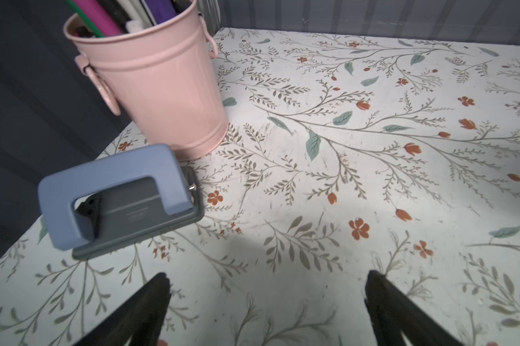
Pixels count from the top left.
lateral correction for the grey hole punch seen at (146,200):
Left.
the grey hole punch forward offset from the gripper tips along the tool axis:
80 millimetres.
